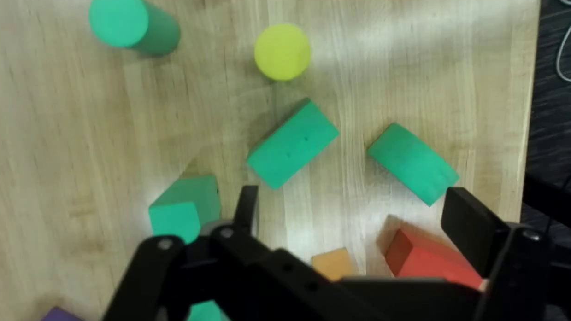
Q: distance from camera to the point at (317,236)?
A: Around 34.2 centimeters.
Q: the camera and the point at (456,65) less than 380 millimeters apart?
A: Yes.
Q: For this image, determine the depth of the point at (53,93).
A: Maybe 30.9 centimeters.
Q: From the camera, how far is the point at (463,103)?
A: It's roughly 30.7 centimeters from the lens.
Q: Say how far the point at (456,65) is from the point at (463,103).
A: That's roughly 3.5 centimeters.
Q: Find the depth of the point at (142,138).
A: It's about 31.8 centimeters away.
